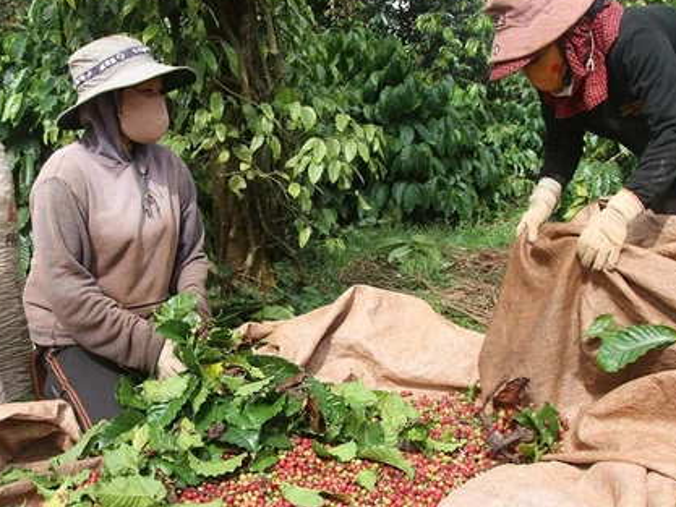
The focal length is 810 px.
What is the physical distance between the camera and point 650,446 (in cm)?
185

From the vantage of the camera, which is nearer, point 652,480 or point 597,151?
point 652,480

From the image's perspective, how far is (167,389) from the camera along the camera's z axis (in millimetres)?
2160

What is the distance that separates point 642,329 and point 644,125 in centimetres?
76

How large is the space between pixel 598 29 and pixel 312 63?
2199 mm

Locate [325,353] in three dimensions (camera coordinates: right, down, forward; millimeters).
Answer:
(-44, 335, 2702)

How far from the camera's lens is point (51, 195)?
2.32 m

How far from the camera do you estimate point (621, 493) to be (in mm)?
1678

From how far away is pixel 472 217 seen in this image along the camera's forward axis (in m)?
6.31

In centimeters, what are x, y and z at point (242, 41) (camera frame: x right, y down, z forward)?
(-39, -86, 330)

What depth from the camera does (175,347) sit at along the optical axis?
2325mm

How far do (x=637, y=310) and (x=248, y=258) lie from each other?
1907 millimetres

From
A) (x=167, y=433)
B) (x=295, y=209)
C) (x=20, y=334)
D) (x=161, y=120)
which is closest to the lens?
(x=167, y=433)

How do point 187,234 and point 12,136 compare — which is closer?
point 187,234

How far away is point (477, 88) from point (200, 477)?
5.61 meters

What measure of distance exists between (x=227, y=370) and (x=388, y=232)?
3.29 metres

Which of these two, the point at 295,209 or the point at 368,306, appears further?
the point at 295,209

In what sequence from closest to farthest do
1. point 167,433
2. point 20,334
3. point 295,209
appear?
point 167,433 < point 20,334 < point 295,209

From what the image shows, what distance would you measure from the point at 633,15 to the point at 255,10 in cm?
155

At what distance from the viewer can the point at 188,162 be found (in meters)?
3.37

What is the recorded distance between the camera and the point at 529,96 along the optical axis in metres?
8.08

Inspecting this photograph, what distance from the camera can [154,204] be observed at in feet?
8.36

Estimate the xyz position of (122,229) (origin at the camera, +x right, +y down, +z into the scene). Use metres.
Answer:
(-0.66, -0.07, 2.45)
